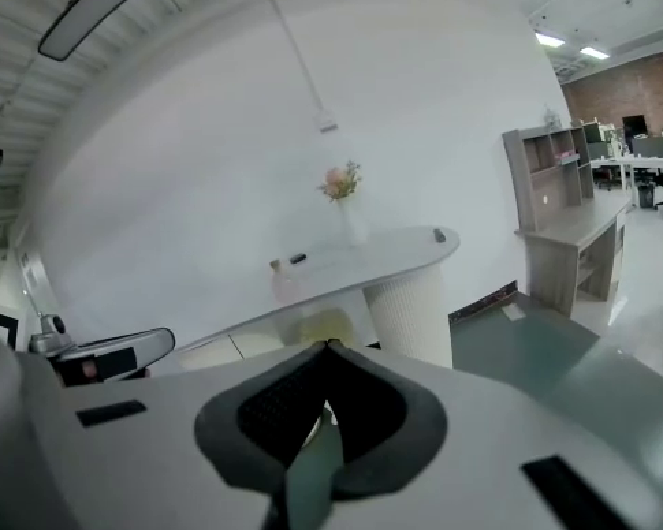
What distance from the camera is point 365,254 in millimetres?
688

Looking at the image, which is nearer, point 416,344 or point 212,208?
point 416,344

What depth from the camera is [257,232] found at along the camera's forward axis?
3.274 feet

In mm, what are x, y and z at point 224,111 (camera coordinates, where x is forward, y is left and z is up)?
(806, 547, 767)

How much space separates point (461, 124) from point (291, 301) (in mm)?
1206

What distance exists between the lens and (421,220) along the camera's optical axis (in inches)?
39.50

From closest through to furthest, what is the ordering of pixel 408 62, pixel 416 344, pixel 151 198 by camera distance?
pixel 416 344 < pixel 408 62 < pixel 151 198

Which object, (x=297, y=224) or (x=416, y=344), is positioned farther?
(x=297, y=224)

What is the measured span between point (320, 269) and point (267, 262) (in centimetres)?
44.9

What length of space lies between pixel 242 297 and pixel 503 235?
143.7 cm

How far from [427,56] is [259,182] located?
45.52 inches

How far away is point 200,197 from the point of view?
3.058 feet

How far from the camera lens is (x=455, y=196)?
0.97m

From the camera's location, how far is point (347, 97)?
812 mm

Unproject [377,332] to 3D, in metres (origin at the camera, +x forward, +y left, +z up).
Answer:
(0.771, -0.176, -0.260)

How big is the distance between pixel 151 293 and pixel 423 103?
76.69 inches

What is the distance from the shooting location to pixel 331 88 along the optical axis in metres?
0.80

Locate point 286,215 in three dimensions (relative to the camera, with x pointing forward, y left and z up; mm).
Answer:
(977, 222, 242)

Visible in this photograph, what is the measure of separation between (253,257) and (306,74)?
98.1 cm

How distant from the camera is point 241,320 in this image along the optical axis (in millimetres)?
529

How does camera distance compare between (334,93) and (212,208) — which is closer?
(334,93)

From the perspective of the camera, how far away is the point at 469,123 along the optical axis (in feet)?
2.79

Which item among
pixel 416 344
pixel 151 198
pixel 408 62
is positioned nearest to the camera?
pixel 416 344
